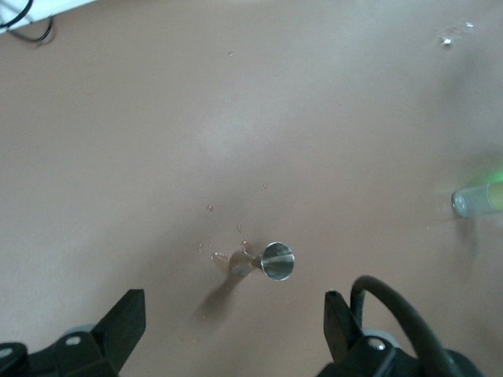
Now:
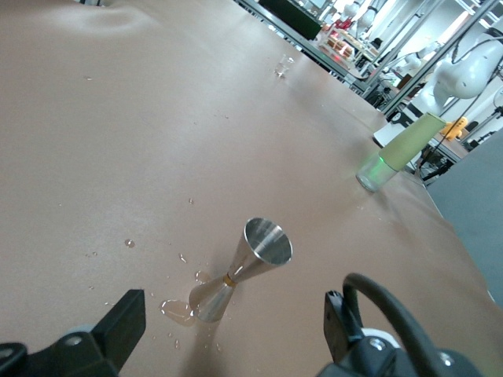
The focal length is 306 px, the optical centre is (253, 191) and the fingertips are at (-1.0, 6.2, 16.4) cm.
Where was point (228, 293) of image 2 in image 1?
[252, 268]
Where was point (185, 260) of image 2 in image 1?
[240, 230]
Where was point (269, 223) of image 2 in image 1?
[286, 248]
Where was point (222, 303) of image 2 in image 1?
[248, 270]
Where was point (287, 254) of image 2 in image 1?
[286, 275]
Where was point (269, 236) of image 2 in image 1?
[282, 258]
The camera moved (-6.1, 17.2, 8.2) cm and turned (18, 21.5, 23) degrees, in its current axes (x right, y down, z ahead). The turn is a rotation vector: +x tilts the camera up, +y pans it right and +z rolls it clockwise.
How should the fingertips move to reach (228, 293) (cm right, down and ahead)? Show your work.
Same point in image 1: (252, 268)
Lens distortion: small
With the camera's turn undone = (252, 268) rotated by (-18, -21.5, -23) degrees = (185, 408)
Shift in y = 408 - 293 = 115 px
Pixels from centre = 408 - 191 = 217 px
Depth = (focal length · move down - pixels from centre · move ahead) / shift = (306 · 17.2 - 217 · 8.2) / 115 = (5263.2 - 1779.4) / 115 = 3483.8 / 115 = 30.3 cm
Right of the camera = (x - centre x) · depth / focal length = (228 - 253) · 30.3 / 306 = -2.5 cm
Down from the camera = (y - centre y) · depth / focal length = (293 - 191) · 30.3 / 306 = 10.1 cm
From the fingertips = (right, down, depth) - fingertips = (-2.5, 10.1, 30.3) - (-1.0, 6.2, 16.4) = (-1.5, 3.9, 13.9) cm
If I closed now, would that point be between the fingertips? no
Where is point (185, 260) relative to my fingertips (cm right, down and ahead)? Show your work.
Same point in image 1: (240, 230)
Lens distortion: small
With the camera's turn undone = (240, 230) rotated by (-18, -21.5, -23) degrees = (154, 370)
Shift in y = 370 - 260 = 110 px
Pixels from centre = 370 - 191 = 179 px
Depth = (focal length · move down - pixels from centre · move ahead) / shift = (306 · 17.2 - 179 · 8.2) / 110 = (5263.2 - 1467.8) / 110 = 3795.4 / 110 = 34.5 cm
Right of the camera = (x - centre x) · depth / focal length = (185 - 253) · 34.5 / 306 = -7.7 cm
Down from the camera = (y - centre y) · depth / focal length = (260 - 191) · 34.5 / 306 = 7.8 cm
From the fingertips = (right, down, depth) - fingertips = (-7.7, 7.8, 34.5) - (-1.0, 6.2, 16.4) = (-6.7, 1.6, 18.1) cm
If I closed now, would that point be between the fingertips? no
